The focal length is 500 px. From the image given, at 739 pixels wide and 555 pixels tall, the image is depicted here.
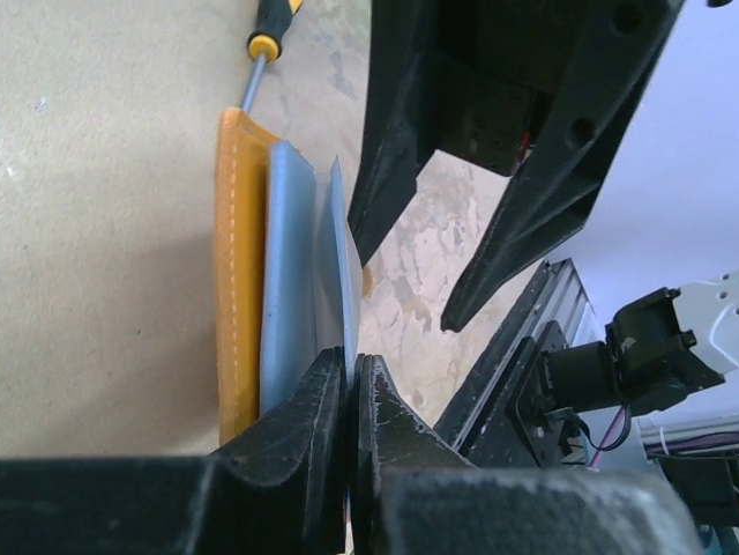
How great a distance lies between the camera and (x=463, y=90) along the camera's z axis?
202 mm

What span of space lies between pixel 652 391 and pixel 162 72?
1.363 ft

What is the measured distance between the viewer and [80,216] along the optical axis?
19.3 cm

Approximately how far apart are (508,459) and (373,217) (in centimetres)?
27.9

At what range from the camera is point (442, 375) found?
1.198 feet

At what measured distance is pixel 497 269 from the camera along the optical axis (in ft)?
0.586

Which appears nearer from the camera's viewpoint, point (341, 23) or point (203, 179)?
point (203, 179)

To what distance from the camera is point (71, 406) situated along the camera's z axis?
0.169 m

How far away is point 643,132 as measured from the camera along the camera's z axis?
0.634m

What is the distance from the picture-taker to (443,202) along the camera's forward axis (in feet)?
1.521

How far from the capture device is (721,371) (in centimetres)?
36.9

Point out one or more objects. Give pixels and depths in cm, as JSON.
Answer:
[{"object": "screwdriver", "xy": [269, 32], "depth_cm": 29.8}]

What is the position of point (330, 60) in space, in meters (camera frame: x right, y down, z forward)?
(-0.030, -0.167, 0.383)

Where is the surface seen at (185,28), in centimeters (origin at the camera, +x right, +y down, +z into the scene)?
(-10.0, -13.5, 27.1)

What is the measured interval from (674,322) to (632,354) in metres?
0.043

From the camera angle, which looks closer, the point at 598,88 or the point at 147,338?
the point at 598,88

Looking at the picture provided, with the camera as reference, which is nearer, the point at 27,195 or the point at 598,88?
the point at 598,88

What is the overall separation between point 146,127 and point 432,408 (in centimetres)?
24.3
